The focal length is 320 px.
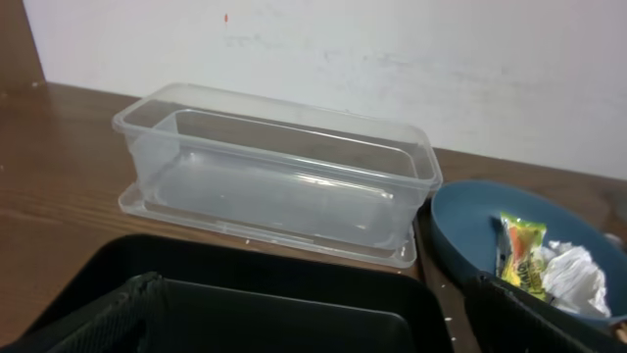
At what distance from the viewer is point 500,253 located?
362mm

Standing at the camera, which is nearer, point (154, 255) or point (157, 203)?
point (154, 255)

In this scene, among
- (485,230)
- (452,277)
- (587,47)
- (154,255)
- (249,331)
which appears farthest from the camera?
(587,47)

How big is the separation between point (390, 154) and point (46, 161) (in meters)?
0.435

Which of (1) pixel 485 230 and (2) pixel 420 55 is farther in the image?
(2) pixel 420 55

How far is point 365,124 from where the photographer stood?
1.269ft

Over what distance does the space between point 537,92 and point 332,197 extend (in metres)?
0.469

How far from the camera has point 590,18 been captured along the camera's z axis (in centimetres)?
48.8

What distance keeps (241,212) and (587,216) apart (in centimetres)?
51.6

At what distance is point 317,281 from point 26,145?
43.8 centimetres

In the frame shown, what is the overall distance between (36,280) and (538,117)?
2.403 ft

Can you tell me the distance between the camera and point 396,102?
0.579 metres

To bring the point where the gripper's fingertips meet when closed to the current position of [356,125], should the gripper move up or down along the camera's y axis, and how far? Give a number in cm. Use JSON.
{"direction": "up", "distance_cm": 9.7}

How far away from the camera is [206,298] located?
265 mm

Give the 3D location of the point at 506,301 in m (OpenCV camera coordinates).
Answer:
(0.048, 0.031, 0.079)

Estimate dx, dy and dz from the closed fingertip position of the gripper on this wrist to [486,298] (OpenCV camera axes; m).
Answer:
(0.048, 0.000, -0.008)

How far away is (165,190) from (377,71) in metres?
0.396

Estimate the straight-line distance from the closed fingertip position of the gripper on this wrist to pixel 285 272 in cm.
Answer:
18.2

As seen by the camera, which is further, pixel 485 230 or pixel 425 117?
pixel 425 117

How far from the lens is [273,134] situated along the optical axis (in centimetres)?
41.5

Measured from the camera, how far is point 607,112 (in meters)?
0.558

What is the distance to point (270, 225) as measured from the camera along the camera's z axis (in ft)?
1.152

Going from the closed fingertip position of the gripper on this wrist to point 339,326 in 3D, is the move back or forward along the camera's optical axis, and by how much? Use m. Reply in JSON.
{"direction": "forward", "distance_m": 0.167}

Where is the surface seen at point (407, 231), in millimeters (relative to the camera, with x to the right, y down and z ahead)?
(95, 57, 332)

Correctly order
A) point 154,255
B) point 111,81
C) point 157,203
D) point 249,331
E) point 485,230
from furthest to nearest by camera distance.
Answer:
point 111,81
point 485,230
point 157,203
point 154,255
point 249,331

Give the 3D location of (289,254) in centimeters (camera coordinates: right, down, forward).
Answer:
(-2.7, 7.8, 32.3)

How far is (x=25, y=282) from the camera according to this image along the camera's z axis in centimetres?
25.7
